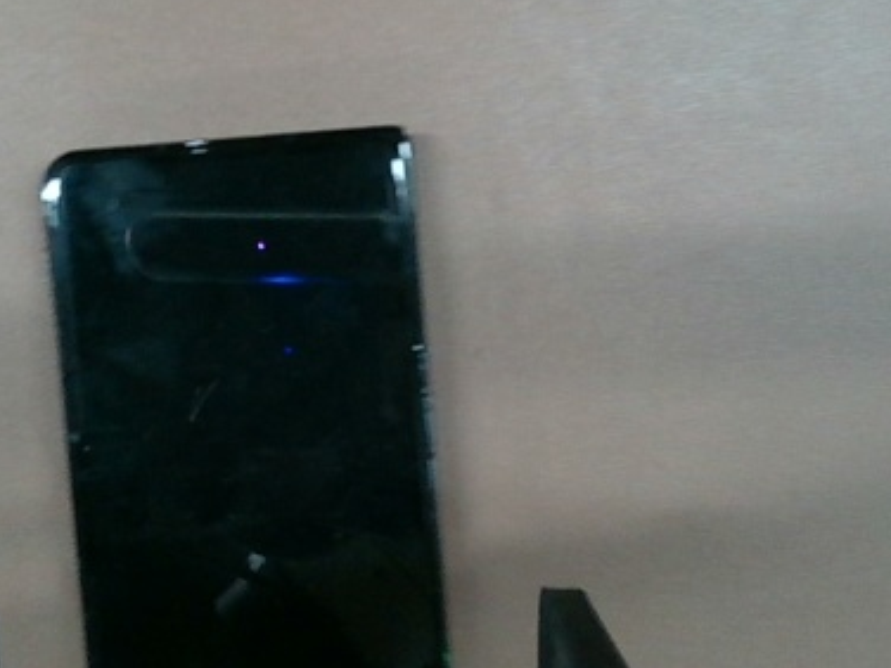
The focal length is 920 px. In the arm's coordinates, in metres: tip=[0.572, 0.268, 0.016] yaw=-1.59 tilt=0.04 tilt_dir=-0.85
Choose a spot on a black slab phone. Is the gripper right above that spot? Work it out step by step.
Black slab phone: pixel (247, 493)
Going straight down, the gripper lands at: (274, 573)
Offset right in the image ≈ -0.004 m
Offset up in the image ≈ 0.016 m
Image right, in the arm's axes = (cos(yaw), sin(yaw)) = (cos(-1.59), sin(-1.59)) = (-0.019, -1.000)
Image up, in the arm's axes = (-sin(yaw), cos(yaw)) = (1.000, -0.019)
Move = offset right × image right + offset up × image up = -0.004 × (-0.019, -1.000) + 0.016 × (1.000, -0.019) = (0.016, 0.004) m
Target = tip + move = (0.572, 0.268) + (0.016, 0.004) = (0.588, 0.272) m
Length of the move = √(0.016² + 0.004²) = 0.016 m
Lined up (within 0.02 m)? 0.016 < 0.02, so yes
